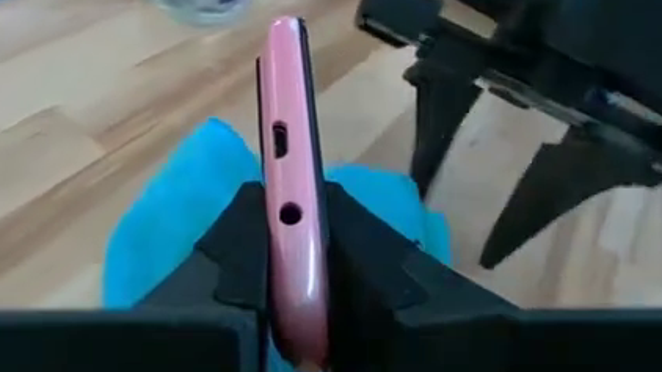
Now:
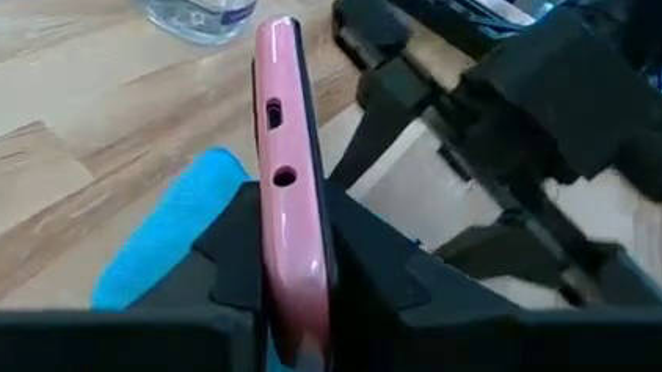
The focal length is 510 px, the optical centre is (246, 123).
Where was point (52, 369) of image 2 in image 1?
on the gripper
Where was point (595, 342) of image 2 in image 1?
on the gripper
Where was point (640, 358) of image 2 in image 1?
on the gripper
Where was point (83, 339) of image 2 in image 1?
on the gripper
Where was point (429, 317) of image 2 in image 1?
on the gripper
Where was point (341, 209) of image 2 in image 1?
on the gripper
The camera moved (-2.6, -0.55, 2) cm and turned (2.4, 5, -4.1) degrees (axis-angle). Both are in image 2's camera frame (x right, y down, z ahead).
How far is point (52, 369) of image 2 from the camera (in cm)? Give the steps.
In image 1: it moves with the camera, so can't triangulate
Depth: about 3.6 cm
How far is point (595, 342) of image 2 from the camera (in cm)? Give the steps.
In image 1: it moves with the camera, so can't triangulate
Depth: about 3.5 cm
